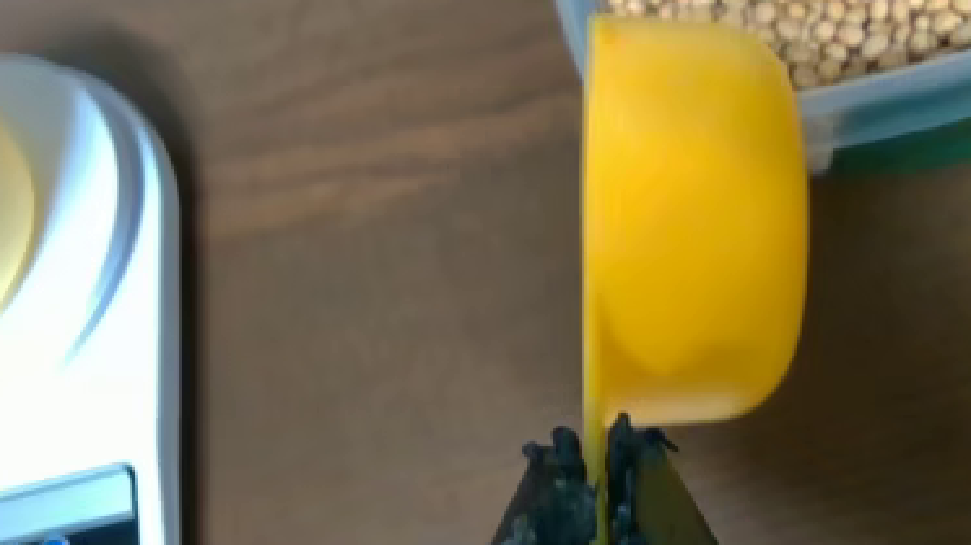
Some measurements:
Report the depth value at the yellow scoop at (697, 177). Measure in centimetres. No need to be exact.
11 cm

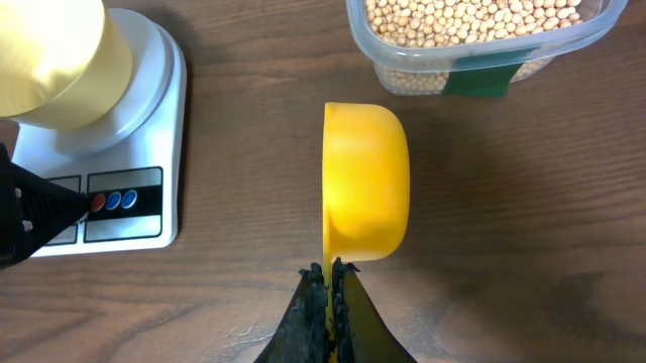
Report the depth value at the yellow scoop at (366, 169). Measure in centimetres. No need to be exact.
11 cm

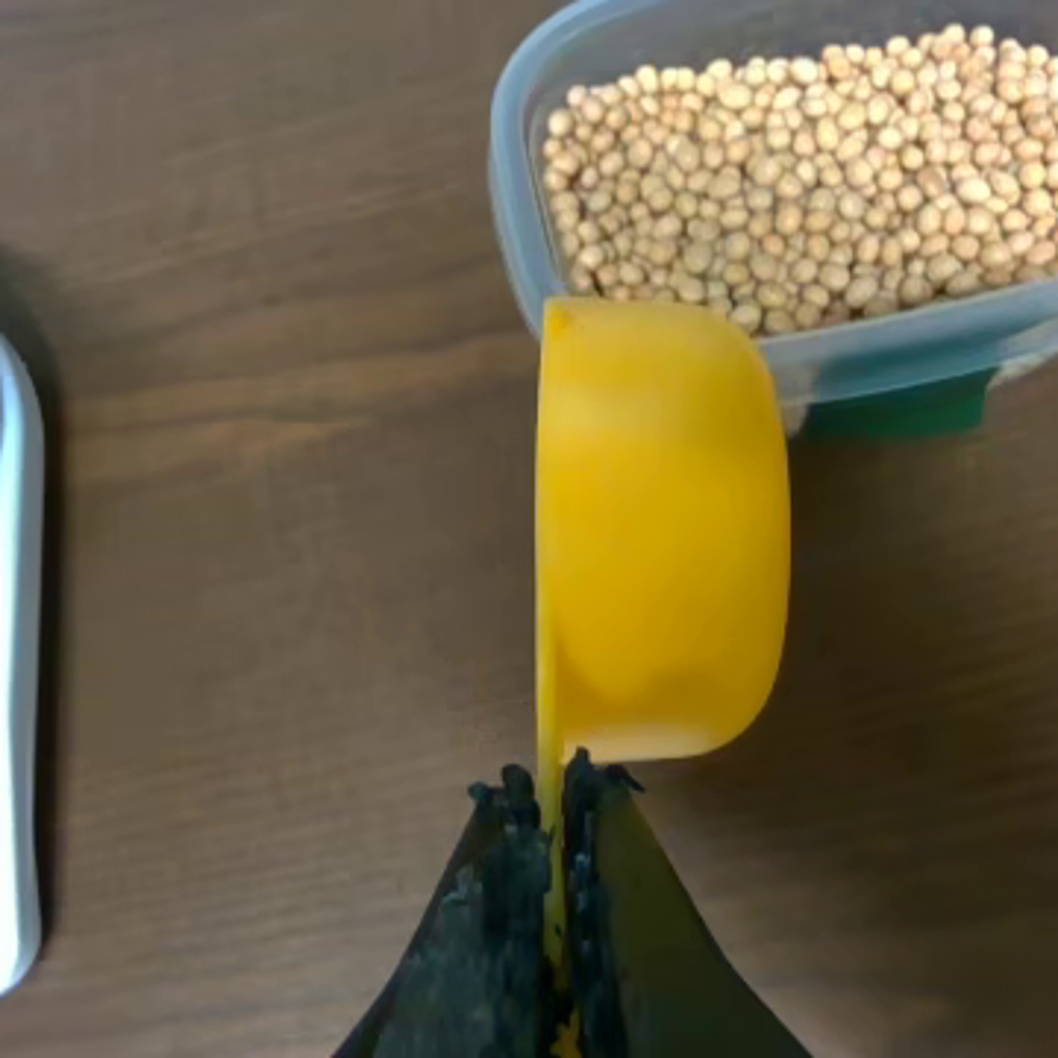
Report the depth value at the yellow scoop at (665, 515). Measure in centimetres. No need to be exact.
11 cm

